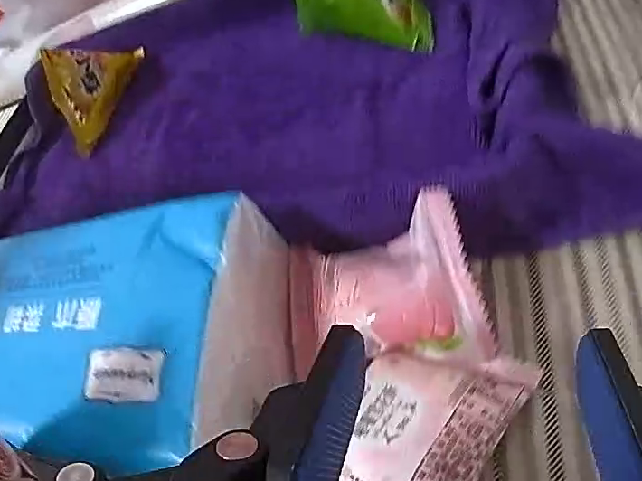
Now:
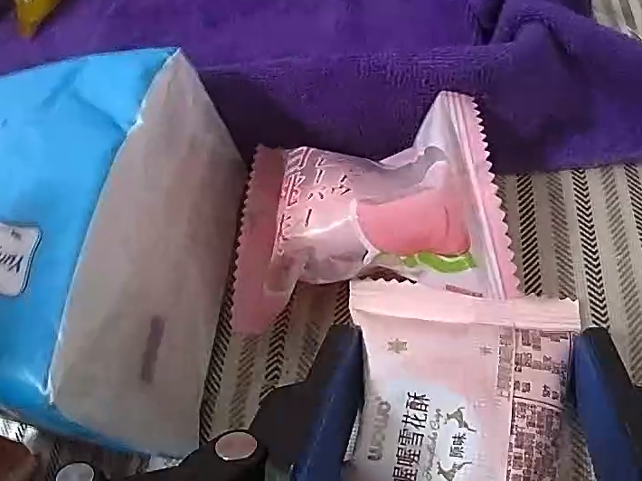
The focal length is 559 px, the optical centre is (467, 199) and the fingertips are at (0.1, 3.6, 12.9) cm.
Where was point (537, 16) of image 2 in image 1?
[524, 129]
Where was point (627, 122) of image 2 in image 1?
[610, 199]
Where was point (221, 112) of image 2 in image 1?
[281, 234]
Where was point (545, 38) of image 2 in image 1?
[533, 146]
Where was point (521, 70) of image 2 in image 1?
[514, 177]
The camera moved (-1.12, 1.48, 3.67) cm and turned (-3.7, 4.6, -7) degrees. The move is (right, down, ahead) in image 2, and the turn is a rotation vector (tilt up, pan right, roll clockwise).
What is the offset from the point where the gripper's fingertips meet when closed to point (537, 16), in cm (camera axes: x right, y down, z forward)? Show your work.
Match in image 1: (524, 129)
Lens distortion: too large to triangulate
Depth by eye ≈ 13.9 cm
Right of the camera ≈ 1.8 cm
Down from the camera ≈ -4.8 cm
Offset = (right, down, depth) - fingertips = (1.8, -4.8, 13.9) - (0.1, 3.6, 12.9) = (1.7, -8.4, 1.0) cm
Would closing now pinch that exact spot? no
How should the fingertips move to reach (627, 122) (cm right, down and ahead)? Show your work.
Match in image 1: (610, 199)
Lens distortion: small
Corrected for the turn = (610, 199) rotated by (3.7, -4.6, 7) degrees = (564, 178)
Disparity in x = 564 - 627 = -63 px
Pixels from centre = 564 - 467 = 97 px
Depth = (focal length · move right - pixels from centre · move ahead) / disparity = (559 · (-1.12) - 97 · 3.67) / (-63) = (-626.08 - 355.99) / (-63) = -982.07 / (-63) = 15.6 cm
Right of the camera = (x - centre x) · depth / focal length = (627 - 467) · 15.6 / 559 = 4.5 cm
Down from the camera = (y - centre y) · depth / focal length = (122 - 199) · 15.6 / 559 = -2.1 cm
Offset = (right, down, depth) - fingertips = (4.5, -2.1, 15.6) - (0.1, 3.6, 12.9) = (4.4, -5.7, 2.7) cm
Would closing now pinch that exact spot? no
